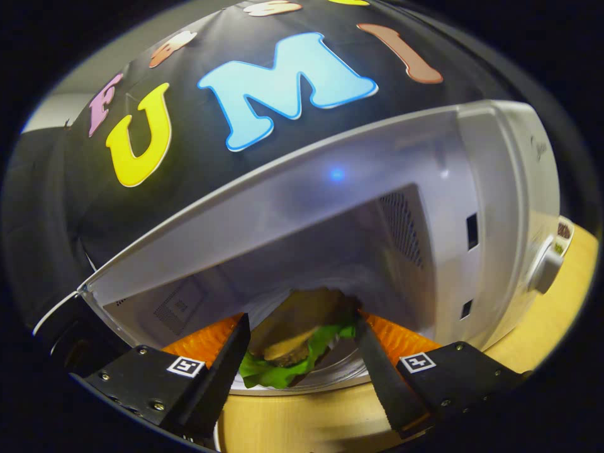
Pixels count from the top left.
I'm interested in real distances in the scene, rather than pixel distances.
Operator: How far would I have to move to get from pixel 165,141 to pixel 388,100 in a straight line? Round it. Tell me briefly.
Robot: 56 centimetres
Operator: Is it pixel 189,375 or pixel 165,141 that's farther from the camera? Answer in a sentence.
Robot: Pixel 165,141 is the farther one.
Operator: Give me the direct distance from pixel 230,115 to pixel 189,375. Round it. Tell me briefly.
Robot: About 51 centimetres, straight-line.
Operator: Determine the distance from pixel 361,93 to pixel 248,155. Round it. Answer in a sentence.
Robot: They're about 30 centimetres apart.
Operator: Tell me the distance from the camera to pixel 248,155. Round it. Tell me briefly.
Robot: Roughly 42 centimetres from the viewpoint.
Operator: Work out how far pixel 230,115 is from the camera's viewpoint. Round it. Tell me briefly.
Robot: Estimated at 39 centimetres.
